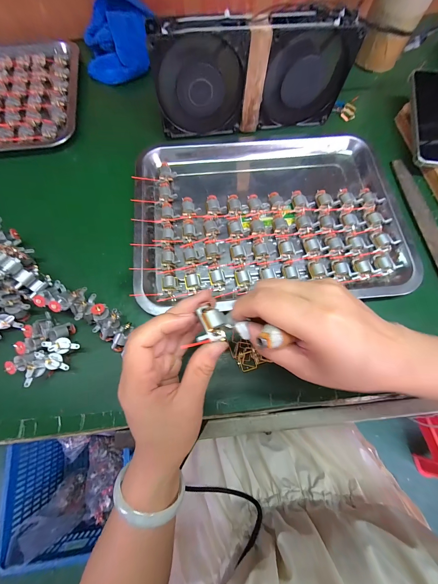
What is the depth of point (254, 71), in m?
0.31
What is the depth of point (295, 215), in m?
0.32
